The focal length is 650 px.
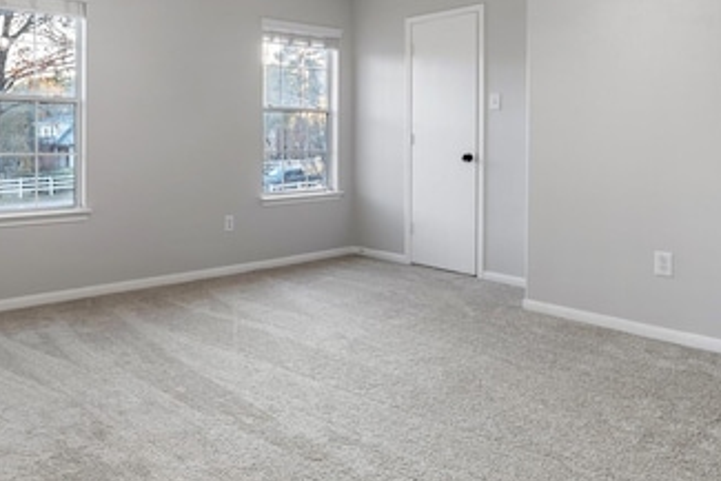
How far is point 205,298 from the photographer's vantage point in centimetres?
427

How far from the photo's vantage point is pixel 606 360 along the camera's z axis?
351 cm

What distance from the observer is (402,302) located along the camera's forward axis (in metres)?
4.44

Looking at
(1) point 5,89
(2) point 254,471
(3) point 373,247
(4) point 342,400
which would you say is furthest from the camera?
(3) point 373,247

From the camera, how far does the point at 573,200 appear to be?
415 centimetres

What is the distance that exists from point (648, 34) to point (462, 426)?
7.94ft

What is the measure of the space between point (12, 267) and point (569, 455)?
316 cm

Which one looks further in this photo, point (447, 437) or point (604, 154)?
point (604, 154)

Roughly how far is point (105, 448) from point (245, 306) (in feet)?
6.25

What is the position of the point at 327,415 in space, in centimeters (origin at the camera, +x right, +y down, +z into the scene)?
(-15, 67, 264)

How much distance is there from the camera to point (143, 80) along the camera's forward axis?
14.1ft

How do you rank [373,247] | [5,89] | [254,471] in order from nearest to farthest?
[254,471]
[5,89]
[373,247]

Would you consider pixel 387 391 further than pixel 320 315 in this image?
No

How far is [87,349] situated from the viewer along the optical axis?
10.4 ft

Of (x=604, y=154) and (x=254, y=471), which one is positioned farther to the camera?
(x=604, y=154)

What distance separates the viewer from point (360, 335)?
3.69m

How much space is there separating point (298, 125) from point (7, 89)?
2.54 metres

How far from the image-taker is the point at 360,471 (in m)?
2.24

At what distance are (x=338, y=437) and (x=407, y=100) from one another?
3681 mm

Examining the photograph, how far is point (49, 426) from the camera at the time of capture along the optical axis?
2359mm

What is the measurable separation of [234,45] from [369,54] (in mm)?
1399

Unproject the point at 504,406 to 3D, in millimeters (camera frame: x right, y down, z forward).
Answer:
(546, 651, 2855)

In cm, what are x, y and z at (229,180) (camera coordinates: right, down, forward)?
(-103, -47, 498)
